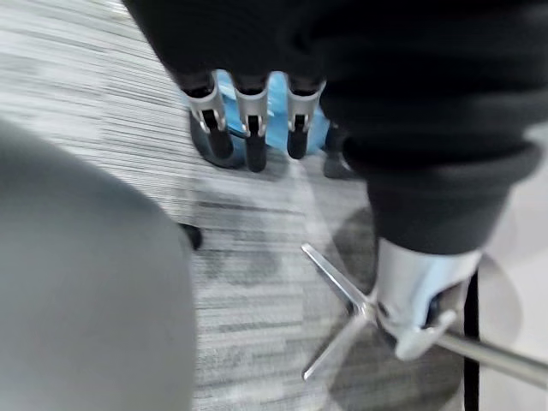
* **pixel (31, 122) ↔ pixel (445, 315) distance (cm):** 67.0
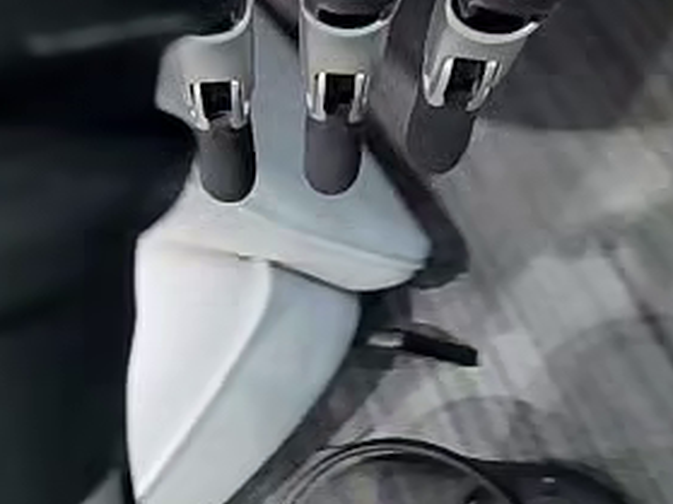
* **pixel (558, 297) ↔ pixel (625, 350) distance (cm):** 7.1
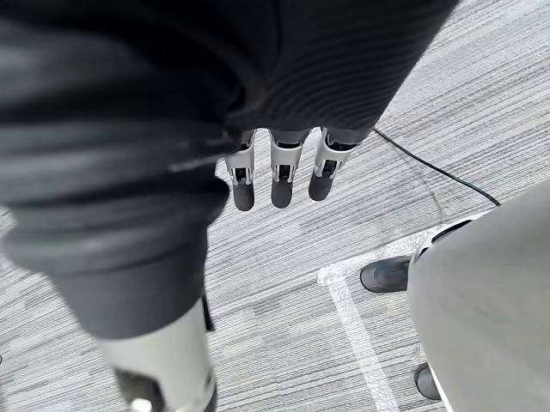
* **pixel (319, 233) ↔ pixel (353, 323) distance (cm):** 19.9
